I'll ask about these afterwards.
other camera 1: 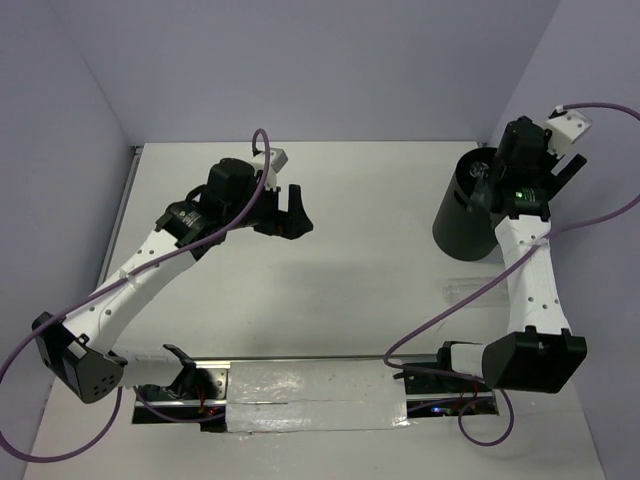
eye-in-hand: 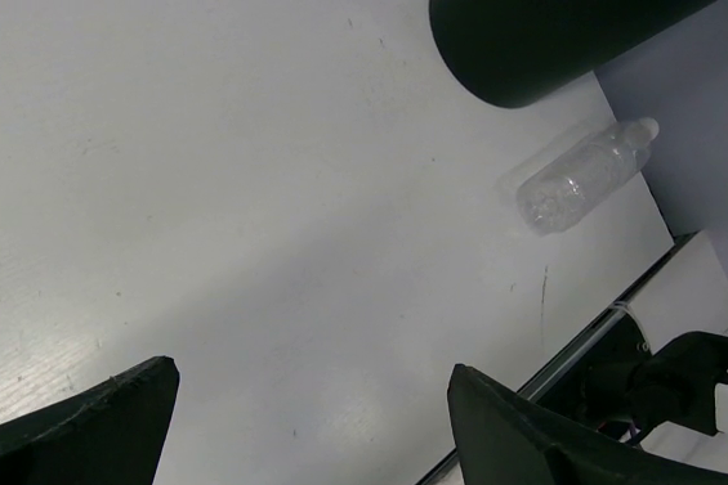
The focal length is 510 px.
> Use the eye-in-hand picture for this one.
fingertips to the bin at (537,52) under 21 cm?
no
